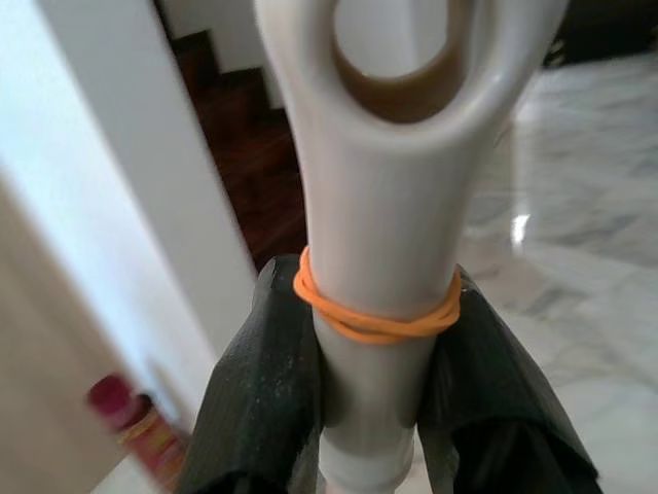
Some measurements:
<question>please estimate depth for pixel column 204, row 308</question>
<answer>About 72.2 cm</answer>
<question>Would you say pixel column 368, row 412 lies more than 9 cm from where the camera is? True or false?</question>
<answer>False</answer>
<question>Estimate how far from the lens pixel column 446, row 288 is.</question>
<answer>About 6.4 cm</answer>
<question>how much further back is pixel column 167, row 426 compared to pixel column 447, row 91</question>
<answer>About 82.5 cm</answer>
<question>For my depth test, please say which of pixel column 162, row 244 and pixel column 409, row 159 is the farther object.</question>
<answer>Pixel column 162, row 244</answer>
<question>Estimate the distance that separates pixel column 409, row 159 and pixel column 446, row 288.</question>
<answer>About 2.3 cm</answer>
